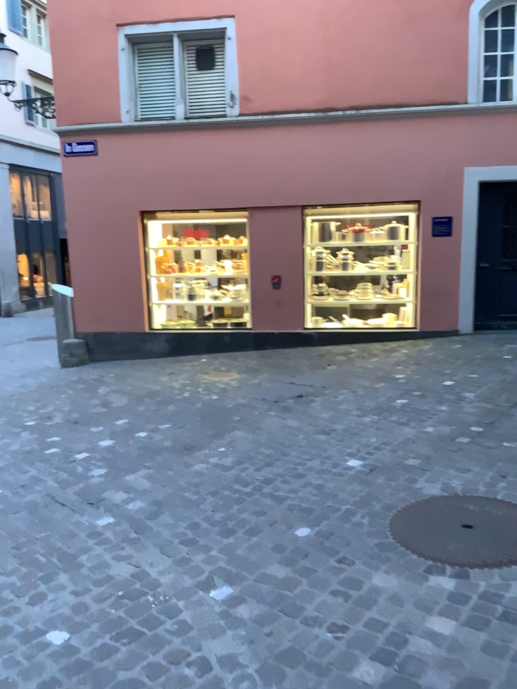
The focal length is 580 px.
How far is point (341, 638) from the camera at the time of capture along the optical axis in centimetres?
199

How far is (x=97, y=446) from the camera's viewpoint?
4441 millimetres

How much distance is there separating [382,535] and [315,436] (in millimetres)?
1592

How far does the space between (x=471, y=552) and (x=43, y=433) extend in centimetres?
368

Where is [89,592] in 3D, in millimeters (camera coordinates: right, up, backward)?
(-692, -1049, -2373)

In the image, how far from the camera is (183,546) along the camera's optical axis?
8.93ft

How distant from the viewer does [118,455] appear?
4203 millimetres

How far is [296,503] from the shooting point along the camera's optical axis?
3105mm

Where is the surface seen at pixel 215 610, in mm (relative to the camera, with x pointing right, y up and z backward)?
(-160, -1043, -2197)

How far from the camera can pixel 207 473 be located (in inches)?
144

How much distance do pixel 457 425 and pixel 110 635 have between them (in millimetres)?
2939

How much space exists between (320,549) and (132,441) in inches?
90.7

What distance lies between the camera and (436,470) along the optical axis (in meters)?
3.41

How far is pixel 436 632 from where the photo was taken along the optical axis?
6.48 feet

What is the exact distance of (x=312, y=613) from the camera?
7.00 ft

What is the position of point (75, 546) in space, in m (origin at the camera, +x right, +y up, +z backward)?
(-0.88, -1.02, -2.80)

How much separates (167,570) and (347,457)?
5.21 ft
